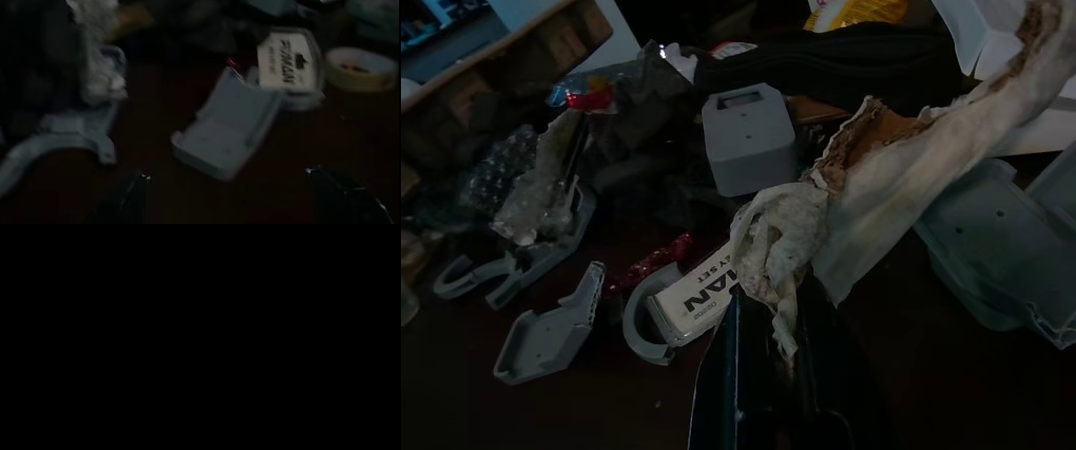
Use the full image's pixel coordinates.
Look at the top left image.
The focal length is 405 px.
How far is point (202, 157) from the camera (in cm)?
26.3
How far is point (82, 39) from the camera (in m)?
0.29
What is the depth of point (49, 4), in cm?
26.8
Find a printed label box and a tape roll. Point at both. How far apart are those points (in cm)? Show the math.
Printed label box: pixel (285, 60), depth: about 36.1 cm
Tape roll: pixel (361, 68), depth: about 35.4 cm
Gap in the image plane: about 6.6 cm
Depth gap = 36.1 - 35.4 = 0.7 cm
Distance = sqrt(gap in the image plane^2 + depth gap^2) = sqrt(6.6^2 + 0.7^2) = 6.6 cm
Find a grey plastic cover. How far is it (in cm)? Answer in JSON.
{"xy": [227, 130], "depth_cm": 28.9}
